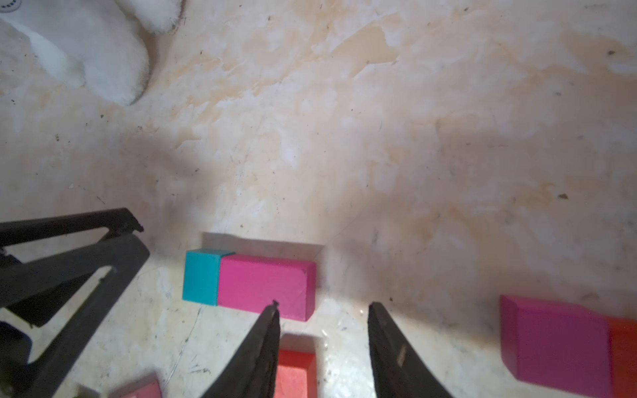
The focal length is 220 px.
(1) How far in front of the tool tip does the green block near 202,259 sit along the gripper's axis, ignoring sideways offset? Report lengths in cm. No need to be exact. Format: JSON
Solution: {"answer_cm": 5}
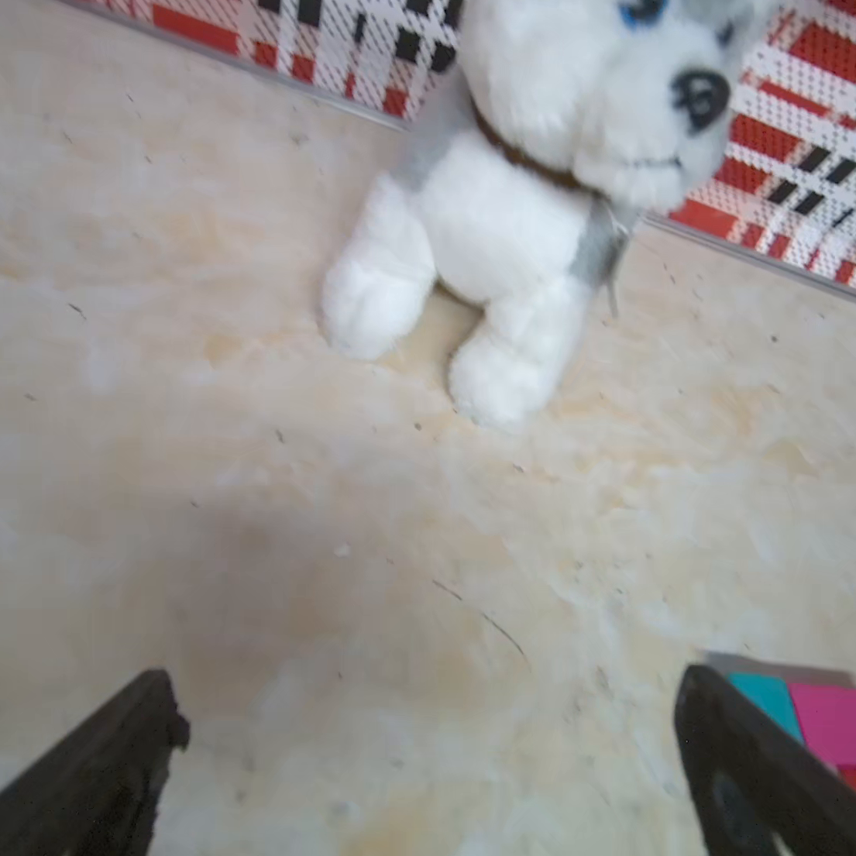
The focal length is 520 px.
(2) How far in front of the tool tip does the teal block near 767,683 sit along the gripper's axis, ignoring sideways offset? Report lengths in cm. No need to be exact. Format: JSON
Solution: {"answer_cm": 9}
